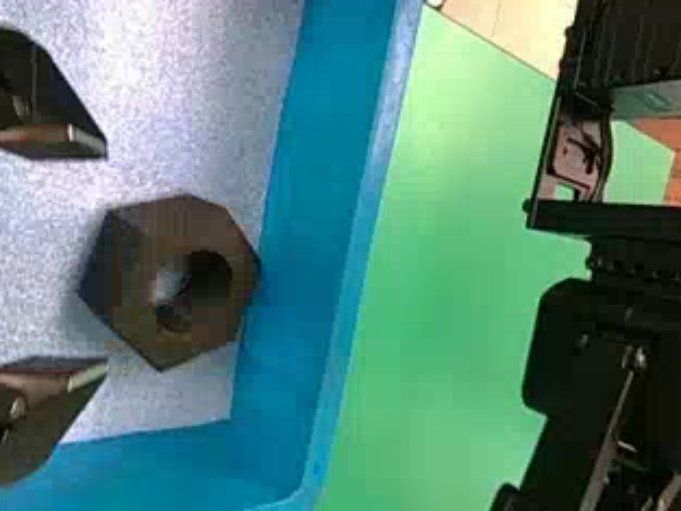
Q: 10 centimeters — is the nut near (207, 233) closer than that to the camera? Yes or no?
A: No.
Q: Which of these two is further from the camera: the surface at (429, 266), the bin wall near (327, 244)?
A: The surface at (429, 266).
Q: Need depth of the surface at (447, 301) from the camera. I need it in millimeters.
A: 502 millimeters.
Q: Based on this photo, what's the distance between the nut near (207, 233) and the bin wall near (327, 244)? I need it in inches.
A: 2.8 inches.
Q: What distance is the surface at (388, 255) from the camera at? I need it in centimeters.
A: 43.5 centimeters.
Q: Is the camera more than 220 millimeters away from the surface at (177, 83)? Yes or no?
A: Yes.
